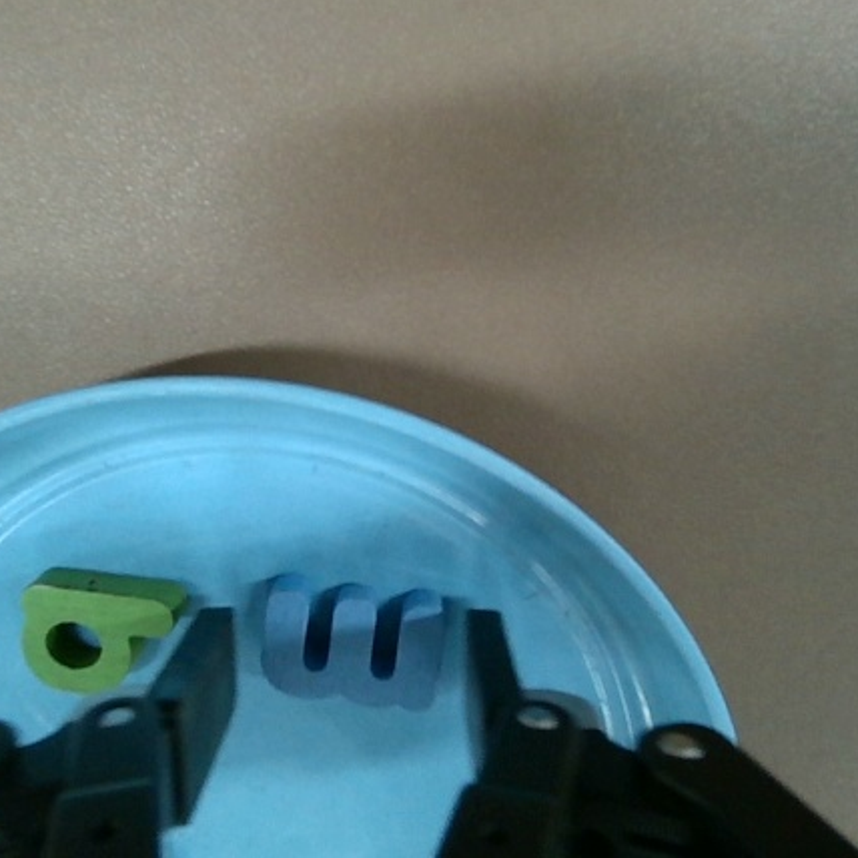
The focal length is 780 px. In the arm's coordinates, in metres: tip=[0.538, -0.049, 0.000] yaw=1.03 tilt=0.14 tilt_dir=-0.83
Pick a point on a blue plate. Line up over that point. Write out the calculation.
Blue plate: at (217, 486)
Going straight down, the gripper lands at: (346, 679)
Gap right in the image ≈ -0.025 m
Gap up in the image ≈ 0.043 m
Image right, in the arm's axes = (cos(yaw), sin(yaw)) = (cos(1.03), sin(1.03)) = (0.515, 0.857)
Image up, in the arm's axes = (-sin(yaw), cos(yaw)) = (-0.857, 0.515)
Move = gap right × image right + gap up × image up = -0.025 × (0.515, 0.857) + 0.043 × (-0.857, 0.515) = (-0.050, 0.001) m
New position = tip + move = (0.538, -0.049) + (-0.050, 0.001) = (0.488, -0.048) m
Distance to move = √((-0.050)² + 0.001²) = 0.050 m
Lined up before the move (within 0.02 m)? 0.050 ≥ 0.02, so no
